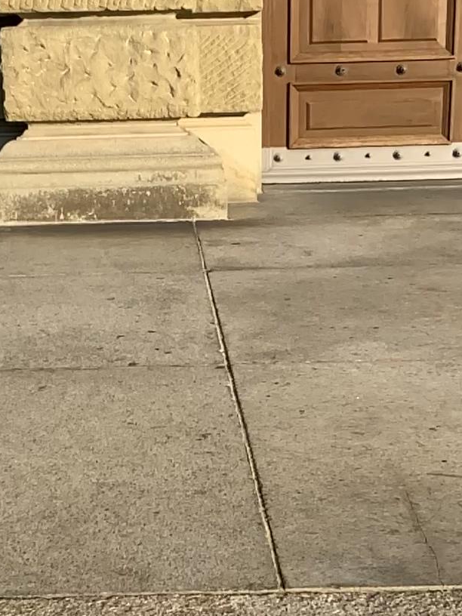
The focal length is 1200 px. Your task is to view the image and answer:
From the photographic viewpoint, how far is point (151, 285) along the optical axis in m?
4.15

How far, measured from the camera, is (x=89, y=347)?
10.9 ft

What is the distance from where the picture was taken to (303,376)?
9.93 feet

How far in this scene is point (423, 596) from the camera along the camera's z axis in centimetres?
182

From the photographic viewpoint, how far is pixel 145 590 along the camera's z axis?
1.84m

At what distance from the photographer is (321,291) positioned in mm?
4023

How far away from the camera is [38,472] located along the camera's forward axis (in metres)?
2.35

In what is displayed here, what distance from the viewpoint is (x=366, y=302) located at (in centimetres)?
384

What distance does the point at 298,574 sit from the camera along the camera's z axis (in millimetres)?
1898
